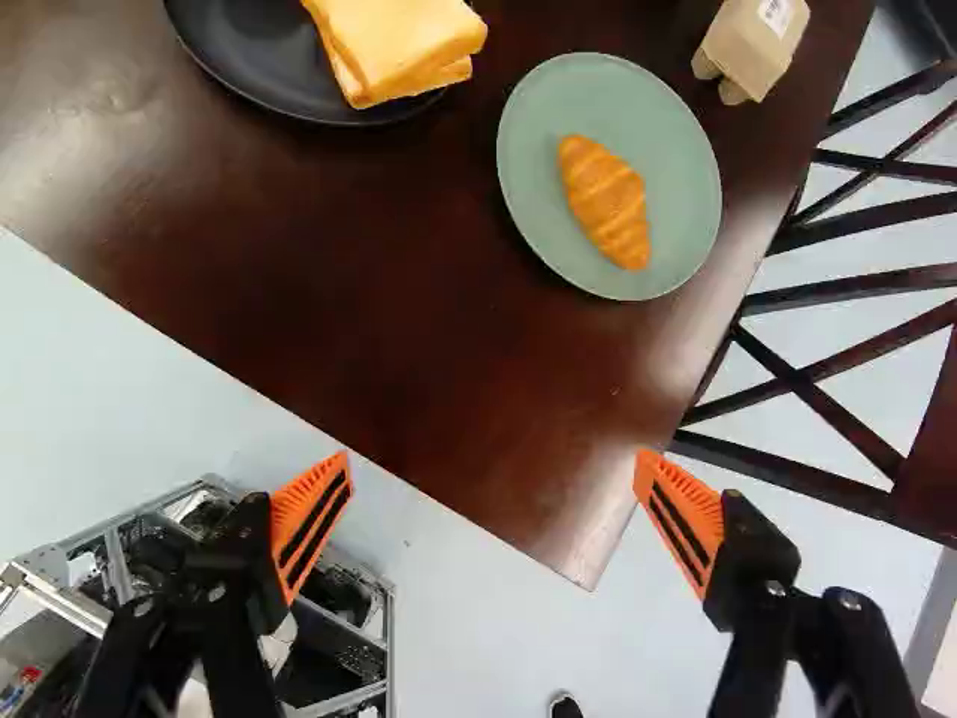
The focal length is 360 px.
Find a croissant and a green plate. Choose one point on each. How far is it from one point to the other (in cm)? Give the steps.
Croissant: pixel (603, 187), depth ~ 32.3 cm
Green plate: pixel (595, 96), depth ~ 36.1 cm
Offset in the image plane ~ 11.4 cm
Depth offset = 36.1 - 32.3 = 3.8 cm
Distance = sqrt(offset in the image plane**2 + depth offset**2) = sqrt(11.4**2 + 3.8**2) = 12.0 cm
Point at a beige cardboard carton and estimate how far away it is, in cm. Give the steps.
Pixel: (752, 38)
Opposite edges: (712, 23), (788, 64)
Apparent size = sqrt((788 - 712)**2 + (64 - 23)**2) = 86 px
Actual size ~ 9.3 cm
Depth = focal length * actual size / apparent size = 360 * 9.3 / 86 = 38.9 cm
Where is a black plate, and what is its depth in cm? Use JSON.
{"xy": [260, 45], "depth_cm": 28.5}
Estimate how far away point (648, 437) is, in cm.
36.5
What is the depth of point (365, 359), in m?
0.30
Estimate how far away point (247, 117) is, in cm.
28.4
